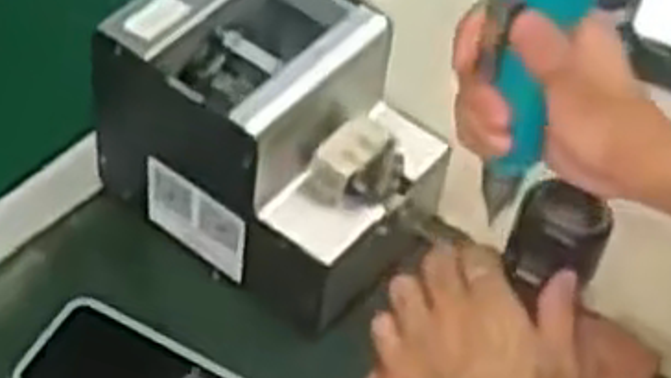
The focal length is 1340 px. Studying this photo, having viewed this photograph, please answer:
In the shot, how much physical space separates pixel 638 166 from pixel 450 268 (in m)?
0.11

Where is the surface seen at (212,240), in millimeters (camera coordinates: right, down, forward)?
(-75, 31, 811)

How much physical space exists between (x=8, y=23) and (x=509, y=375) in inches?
34.09

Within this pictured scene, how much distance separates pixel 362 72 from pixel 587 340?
20.9 centimetres

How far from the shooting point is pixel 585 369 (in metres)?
0.74

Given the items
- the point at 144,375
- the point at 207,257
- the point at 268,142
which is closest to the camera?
the point at 268,142

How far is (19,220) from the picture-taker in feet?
2.77

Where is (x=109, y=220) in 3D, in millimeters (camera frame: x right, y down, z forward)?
(-141, 20, 834)

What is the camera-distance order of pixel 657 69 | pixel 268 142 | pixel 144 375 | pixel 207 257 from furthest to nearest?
1. pixel 144 375
2. pixel 207 257
3. pixel 268 142
4. pixel 657 69

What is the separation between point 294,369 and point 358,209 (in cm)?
10.5

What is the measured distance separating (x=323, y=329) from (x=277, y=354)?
0.03 metres

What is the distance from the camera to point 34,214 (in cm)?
84.9

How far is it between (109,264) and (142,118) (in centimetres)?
9.8

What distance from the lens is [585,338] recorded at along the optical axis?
758 millimetres

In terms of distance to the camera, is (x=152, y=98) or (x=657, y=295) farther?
(x=657, y=295)

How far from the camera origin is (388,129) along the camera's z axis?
31.61 inches

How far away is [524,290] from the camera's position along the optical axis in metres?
0.77

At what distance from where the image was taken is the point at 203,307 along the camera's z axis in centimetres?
80.4

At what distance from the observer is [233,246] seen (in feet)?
2.60

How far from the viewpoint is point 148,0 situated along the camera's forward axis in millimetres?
765

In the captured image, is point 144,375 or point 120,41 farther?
point 144,375

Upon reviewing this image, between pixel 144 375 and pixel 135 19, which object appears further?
pixel 144 375

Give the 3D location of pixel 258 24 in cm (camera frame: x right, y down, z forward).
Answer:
(-4.9, -10.4, 85.4)
